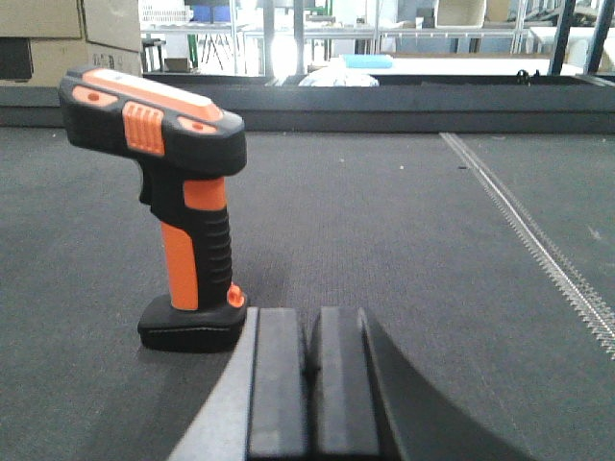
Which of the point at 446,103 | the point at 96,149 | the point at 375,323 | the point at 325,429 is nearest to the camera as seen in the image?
the point at 325,429

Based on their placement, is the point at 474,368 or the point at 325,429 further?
the point at 474,368

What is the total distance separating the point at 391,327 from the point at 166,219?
181mm

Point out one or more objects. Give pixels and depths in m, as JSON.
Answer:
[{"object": "scanner gun", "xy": [183, 201], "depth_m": 0.296}, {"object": "metal strip", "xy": [537, 249], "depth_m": 0.470}]

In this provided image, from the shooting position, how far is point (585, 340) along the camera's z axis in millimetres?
343

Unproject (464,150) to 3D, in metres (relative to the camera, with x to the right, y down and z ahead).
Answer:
(0.260, -0.106, 0.781)

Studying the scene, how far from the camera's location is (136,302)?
39.4cm

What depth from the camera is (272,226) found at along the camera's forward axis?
0.528 metres

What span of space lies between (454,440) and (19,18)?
1072mm

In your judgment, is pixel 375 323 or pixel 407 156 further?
pixel 407 156

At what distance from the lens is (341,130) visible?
0.906 metres

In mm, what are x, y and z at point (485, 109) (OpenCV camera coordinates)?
(325, -191, 865)

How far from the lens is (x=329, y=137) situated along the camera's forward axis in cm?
87.2

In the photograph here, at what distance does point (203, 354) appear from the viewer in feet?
1.093

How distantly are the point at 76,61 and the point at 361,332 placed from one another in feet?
3.244

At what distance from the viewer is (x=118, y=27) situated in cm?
103.2

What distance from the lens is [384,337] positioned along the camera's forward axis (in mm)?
104

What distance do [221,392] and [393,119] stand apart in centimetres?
85.1
